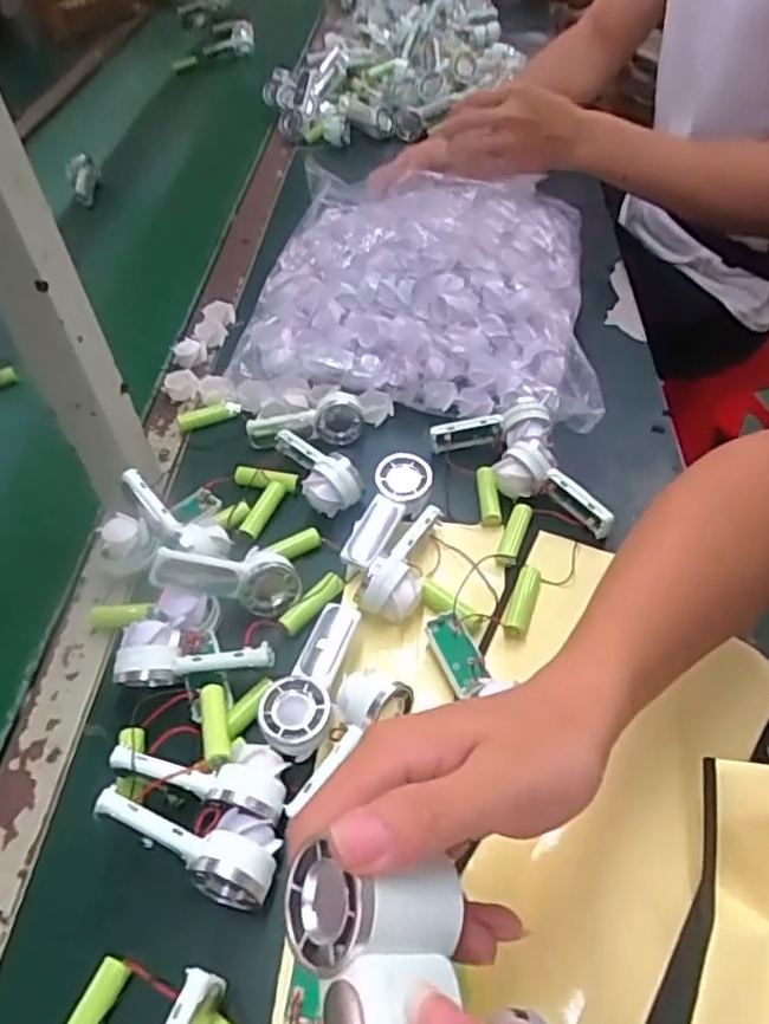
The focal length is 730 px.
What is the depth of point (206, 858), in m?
0.352
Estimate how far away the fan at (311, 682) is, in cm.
43.2
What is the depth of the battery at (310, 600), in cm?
48.0
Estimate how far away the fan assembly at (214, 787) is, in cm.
39.9
